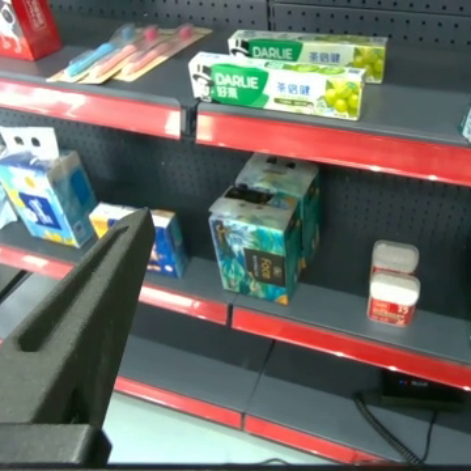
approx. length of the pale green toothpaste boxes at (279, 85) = 0.22m
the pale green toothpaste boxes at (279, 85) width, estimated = 0.06m
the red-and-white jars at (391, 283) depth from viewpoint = 0.73m
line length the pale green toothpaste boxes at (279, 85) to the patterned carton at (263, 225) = 0.23m
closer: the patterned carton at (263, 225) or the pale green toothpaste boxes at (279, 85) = the pale green toothpaste boxes
